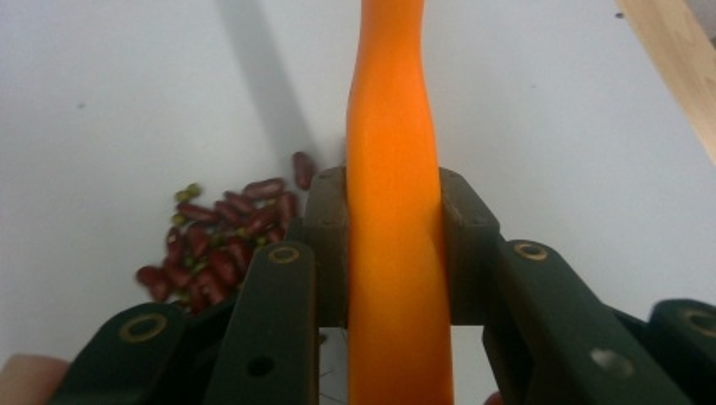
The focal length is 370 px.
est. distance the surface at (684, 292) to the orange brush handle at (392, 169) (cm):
20.0
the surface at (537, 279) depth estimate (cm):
6.4
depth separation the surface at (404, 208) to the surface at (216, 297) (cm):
4.8
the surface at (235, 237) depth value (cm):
13.5
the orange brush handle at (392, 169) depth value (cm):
7.7
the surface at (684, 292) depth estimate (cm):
18.5
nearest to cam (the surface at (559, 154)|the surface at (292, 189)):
surface at (292, 189)
